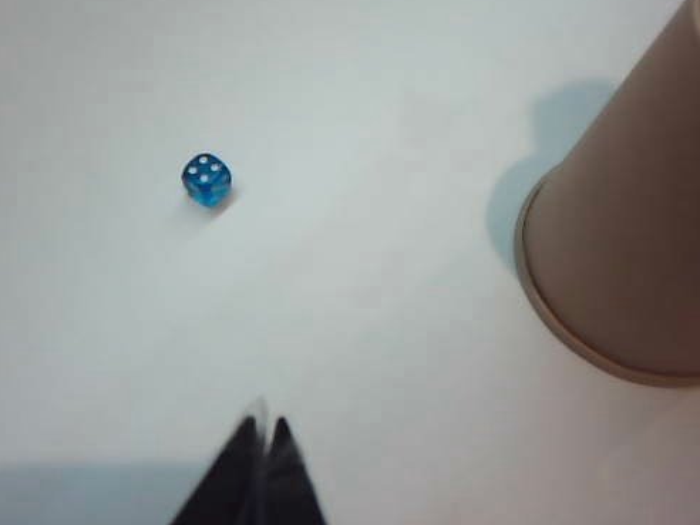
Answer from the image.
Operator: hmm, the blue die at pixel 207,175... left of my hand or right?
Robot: left
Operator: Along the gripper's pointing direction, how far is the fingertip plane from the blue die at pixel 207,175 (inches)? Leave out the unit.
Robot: 4
